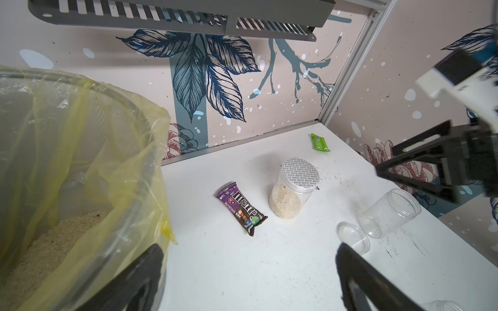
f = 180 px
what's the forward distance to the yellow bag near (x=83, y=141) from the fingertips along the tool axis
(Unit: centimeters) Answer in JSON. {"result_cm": 13.2}
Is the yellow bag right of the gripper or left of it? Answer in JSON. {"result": "left"}
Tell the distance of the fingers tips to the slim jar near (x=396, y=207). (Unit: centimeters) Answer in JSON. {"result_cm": 42.9}
